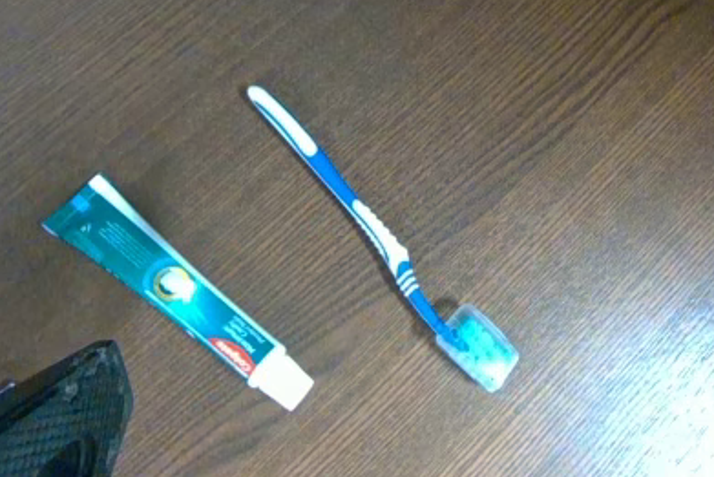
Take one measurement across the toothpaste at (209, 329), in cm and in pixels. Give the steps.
Actual size ≈ 14.3 cm
Edge pixels: (72, 200), (293, 408)
Size in pixels = √((293 - 72)² + (408 - 200)²) = 303 px
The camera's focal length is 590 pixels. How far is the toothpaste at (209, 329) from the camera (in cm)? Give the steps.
Distance = focal length × actual size / size in pixels = 590 × 14.3 / 303 = 27.8 cm
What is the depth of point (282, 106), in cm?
30.9
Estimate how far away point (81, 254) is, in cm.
28.3
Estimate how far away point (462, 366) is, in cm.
27.3
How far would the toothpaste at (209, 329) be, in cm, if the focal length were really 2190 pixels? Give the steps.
Distance = focal length × actual size / size in pixels = 2190 × 14.3 / 303 = 103.4 cm
